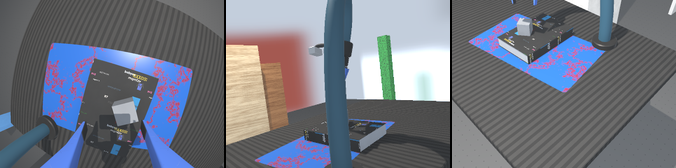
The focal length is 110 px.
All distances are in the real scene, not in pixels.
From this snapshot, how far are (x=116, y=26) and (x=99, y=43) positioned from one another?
6.3cm

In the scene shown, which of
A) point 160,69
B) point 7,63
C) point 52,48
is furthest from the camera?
point 7,63

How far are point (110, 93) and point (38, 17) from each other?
39.7cm

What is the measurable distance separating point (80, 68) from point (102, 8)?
7.43 inches

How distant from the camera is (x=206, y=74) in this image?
0.245 metres

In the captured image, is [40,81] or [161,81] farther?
[40,81]

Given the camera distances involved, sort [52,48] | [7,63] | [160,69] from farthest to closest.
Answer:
[7,63]
[52,48]
[160,69]

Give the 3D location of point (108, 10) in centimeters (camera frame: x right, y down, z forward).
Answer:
(-1.1, -20.9, 27.1)

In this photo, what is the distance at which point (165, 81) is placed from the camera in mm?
265

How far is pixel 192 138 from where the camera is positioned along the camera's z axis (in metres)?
0.262

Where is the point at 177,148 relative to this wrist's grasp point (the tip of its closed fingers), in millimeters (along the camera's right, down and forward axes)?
(208, 151, 131)

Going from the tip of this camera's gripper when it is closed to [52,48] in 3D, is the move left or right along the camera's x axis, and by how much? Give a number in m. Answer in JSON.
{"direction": "left", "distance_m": 0.189}

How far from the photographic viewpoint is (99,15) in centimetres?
27.6

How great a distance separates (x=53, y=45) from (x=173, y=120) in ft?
1.387

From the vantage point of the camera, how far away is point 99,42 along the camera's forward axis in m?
0.281

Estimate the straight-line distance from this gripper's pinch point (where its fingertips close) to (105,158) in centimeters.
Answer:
25.2

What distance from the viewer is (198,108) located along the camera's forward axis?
0.836 ft

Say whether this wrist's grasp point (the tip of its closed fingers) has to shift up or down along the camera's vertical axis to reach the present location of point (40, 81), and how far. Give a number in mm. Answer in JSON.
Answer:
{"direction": "up", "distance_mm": 64}

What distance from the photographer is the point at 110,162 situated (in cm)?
30.4

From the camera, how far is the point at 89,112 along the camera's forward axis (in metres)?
0.261

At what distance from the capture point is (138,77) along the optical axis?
0.786 feet

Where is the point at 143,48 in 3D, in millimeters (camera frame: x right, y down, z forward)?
(79, -91, 267)

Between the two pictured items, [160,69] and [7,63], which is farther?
[7,63]

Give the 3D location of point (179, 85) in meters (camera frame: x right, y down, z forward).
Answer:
(0.181, 0.004, 0.260)

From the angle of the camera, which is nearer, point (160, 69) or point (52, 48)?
point (160, 69)

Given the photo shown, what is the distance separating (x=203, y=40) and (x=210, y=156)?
0.445 m

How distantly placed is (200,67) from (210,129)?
220 millimetres
